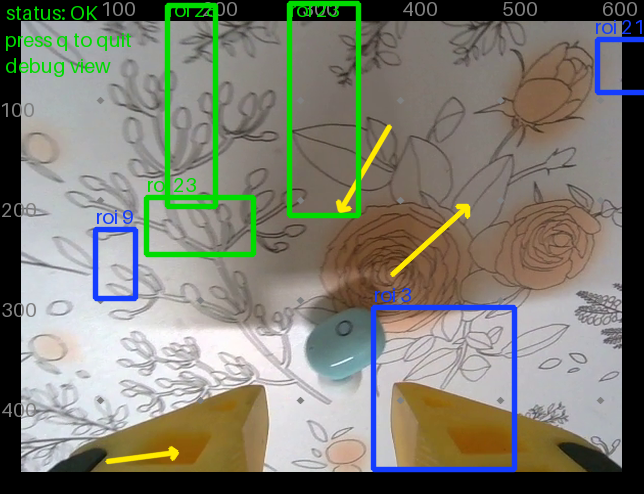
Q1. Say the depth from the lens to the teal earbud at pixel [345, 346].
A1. About 104 millimeters

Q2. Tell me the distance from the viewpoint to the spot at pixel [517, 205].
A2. About 101 millimeters

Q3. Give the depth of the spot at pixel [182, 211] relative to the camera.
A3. About 97 millimeters

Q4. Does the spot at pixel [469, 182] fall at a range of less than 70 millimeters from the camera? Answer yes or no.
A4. No

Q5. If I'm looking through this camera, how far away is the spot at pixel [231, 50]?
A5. About 85 millimeters

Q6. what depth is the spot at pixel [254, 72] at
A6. About 87 millimeters

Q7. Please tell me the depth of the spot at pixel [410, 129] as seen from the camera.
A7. About 93 millimeters

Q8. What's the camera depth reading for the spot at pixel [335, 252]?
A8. About 103 millimeters

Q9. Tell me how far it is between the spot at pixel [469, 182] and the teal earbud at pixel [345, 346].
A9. About 52 millimeters

